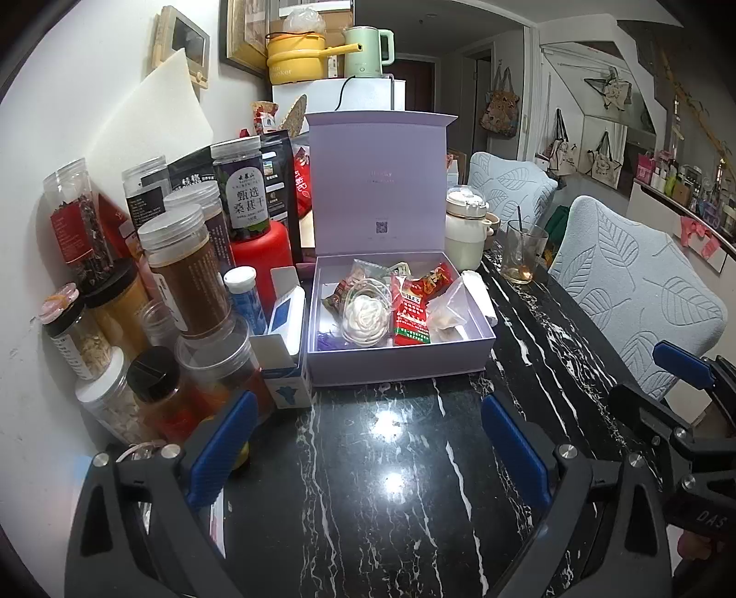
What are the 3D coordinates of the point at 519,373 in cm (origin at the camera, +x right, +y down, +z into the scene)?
(20.7, 8.5, 33.6)

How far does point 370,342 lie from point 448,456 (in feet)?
0.558

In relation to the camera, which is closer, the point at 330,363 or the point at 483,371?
the point at 330,363

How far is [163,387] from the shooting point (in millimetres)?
202

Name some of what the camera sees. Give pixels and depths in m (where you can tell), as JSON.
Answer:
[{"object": "red sachet", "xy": [411, 315], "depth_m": 0.383}, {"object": "small blue-white carton", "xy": [288, 350], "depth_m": 0.246}, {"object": "clear pouch", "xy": [449, 311]}, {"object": "lilac box", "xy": [396, 359], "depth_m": 0.312}, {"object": "white roll", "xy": [479, 295]}]

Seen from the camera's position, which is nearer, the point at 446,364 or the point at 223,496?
the point at 223,496

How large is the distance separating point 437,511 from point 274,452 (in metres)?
0.175

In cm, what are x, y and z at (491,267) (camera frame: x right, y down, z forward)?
(26.6, -9.3, 55.7)

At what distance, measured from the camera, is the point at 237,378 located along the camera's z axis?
236 millimetres

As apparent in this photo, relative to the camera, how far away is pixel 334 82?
31.33 inches

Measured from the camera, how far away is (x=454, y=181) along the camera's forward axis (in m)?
0.862

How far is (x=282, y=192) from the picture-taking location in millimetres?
401

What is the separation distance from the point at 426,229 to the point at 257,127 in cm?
65.0

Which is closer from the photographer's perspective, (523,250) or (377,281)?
(377,281)

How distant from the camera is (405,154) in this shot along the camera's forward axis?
1.311 feet

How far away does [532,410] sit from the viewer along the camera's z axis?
0.290m

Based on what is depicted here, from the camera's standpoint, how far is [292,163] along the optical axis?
0.398 metres

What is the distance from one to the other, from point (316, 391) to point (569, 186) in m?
2.487
